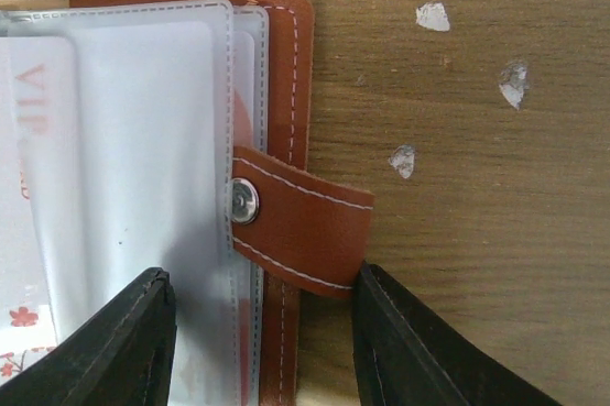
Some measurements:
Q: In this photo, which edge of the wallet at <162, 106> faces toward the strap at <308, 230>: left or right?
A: right
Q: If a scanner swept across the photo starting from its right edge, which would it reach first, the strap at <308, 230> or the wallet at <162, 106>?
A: the strap
